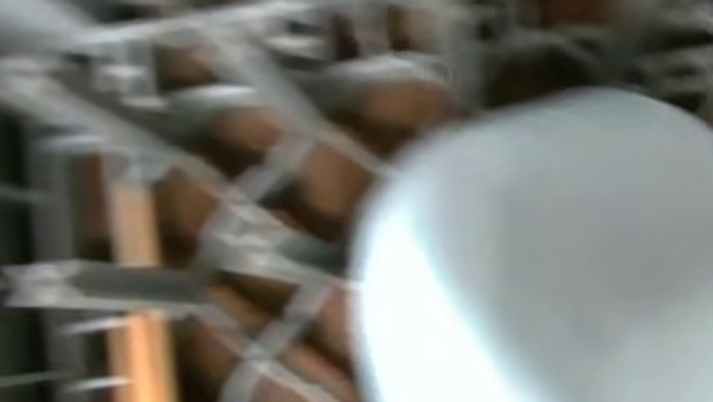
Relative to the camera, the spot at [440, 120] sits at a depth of 26.4 centimeters.
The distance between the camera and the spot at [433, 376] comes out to 16.2 centimeters.
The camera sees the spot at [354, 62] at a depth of 26.9 centimeters.
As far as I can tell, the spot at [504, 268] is 15.7 centimeters from the camera.
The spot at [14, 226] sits 26.0 centimeters from the camera.
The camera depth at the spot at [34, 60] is 28.3 centimeters.
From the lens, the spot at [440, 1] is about 26.1 centimeters away.
